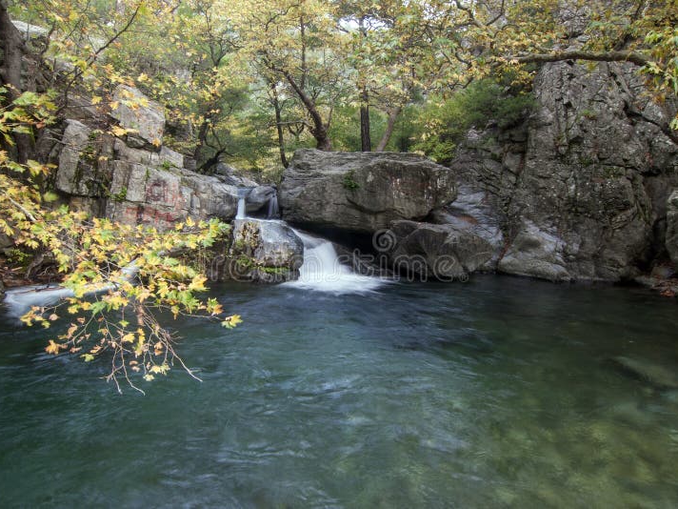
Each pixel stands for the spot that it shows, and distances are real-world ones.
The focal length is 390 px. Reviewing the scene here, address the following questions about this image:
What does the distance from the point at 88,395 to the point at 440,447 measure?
4.58 meters

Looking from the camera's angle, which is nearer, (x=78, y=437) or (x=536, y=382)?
(x=78, y=437)

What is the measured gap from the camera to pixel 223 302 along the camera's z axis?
9822mm

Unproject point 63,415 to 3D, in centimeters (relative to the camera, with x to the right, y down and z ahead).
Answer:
(-340, 197, 462)

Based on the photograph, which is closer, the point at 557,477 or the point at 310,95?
the point at 557,477

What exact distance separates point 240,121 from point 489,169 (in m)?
13.0

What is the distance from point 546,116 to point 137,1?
596 inches

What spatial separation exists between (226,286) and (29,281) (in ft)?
16.9

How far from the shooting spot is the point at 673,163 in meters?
14.1

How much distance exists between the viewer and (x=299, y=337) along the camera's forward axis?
7.64 m

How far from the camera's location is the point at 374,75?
21.9 ft

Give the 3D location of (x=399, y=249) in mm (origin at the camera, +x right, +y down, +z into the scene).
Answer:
(2135, -186, 13819)

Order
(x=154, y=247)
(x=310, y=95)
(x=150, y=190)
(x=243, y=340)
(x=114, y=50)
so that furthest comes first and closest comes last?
(x=310, y=95) > (x=150, y=190) > (x=114, y=50) > (x=243, y=340) > (x=154, y=247)

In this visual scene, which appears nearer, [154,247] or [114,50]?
[154,247]

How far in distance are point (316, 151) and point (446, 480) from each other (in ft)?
46.5

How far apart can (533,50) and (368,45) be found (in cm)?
390

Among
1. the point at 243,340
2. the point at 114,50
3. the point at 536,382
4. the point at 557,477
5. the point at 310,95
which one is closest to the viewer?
the point at 557,477

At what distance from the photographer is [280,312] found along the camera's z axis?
9296mm

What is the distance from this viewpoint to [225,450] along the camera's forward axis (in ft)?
13.6

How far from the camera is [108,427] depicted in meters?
4.41

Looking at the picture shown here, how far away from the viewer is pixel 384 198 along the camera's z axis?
45.8 feet

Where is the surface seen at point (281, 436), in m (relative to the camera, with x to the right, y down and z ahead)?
(-0.67, 2.10, 4.44)

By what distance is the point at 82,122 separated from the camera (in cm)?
1262
